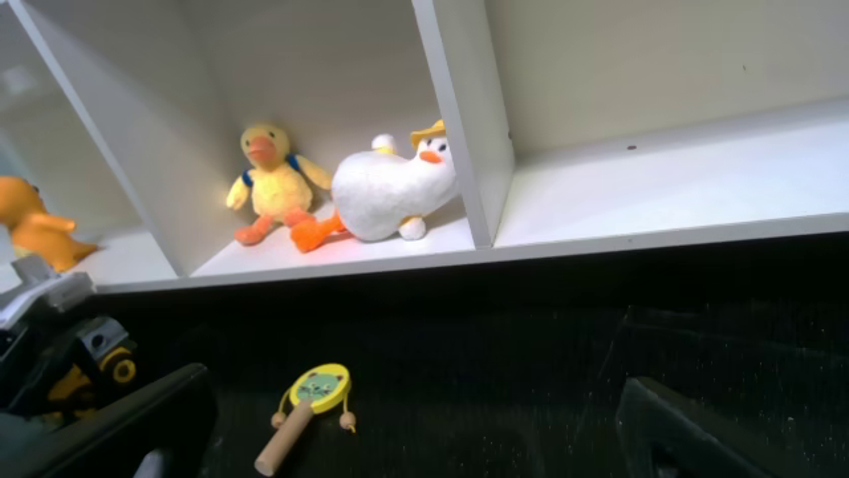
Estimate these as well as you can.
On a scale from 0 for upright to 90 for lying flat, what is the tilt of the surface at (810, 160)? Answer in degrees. 89
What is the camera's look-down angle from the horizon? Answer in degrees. 25
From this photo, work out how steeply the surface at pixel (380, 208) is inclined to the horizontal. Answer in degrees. 89
